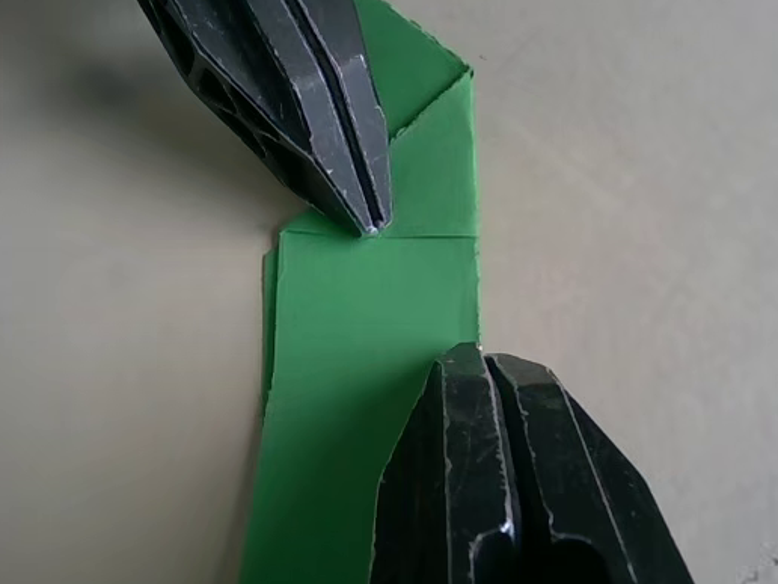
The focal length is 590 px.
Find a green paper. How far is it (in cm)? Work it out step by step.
Position in the image: (364, 311)
Opposite edges: (265, 321), (477, 339)
Size in pixels = sqrt((477 - 265)^2 + (339 - 321)^2) = 213 px
Physical size: about 3.8 cm
Distance from the camera = focal length * physical size / size in pixels = 590 * 3.8 / 213 = 10.5 cm
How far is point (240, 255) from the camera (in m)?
0.111
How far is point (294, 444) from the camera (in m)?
0.098
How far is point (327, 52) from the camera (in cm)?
9.8
